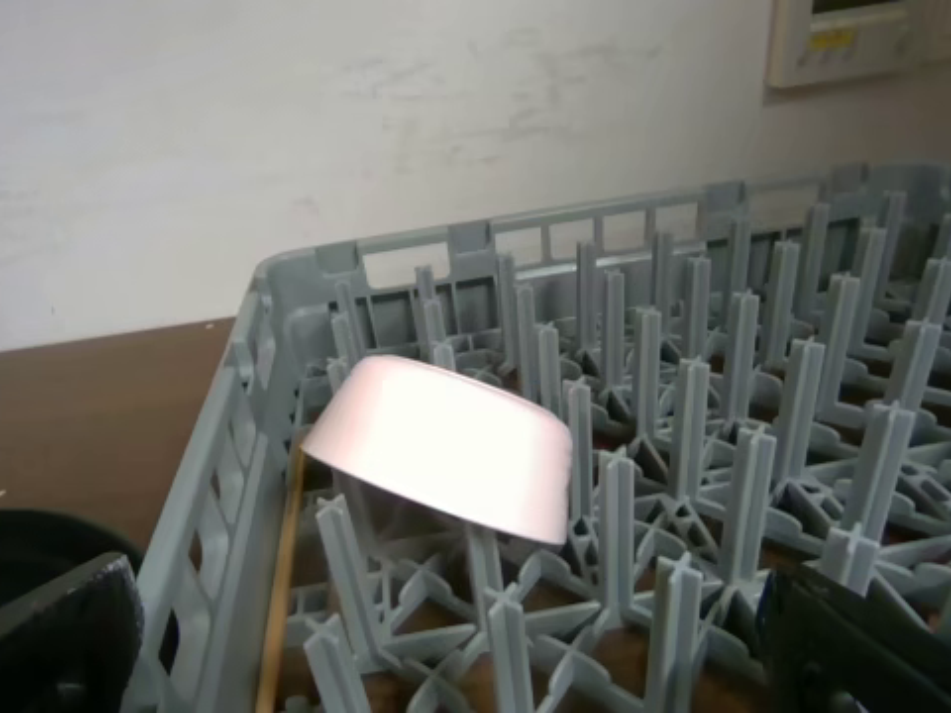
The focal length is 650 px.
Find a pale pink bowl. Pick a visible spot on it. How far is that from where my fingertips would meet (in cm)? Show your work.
Where the fingertips would meet: pixel (438, 590), depth ≈ 9.5 cm
Pale pink bowl: pixel (430, 434), depth ≈ 23.6 cm
Ahead = object depth − fingertip depth = 23.6 − 9.5 = 14.1 cm
Right of the fingertips ≈ -0.3 cm
Down from the fingertips ≈ -0.5 cm
Straight-line distance = √(ahead² + right² + down²) = √(14.1² + (-0.3)² + (-0.5)²) = 14.1 cm
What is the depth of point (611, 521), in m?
0.247
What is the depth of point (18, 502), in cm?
41.8
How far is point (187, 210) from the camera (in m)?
0.585
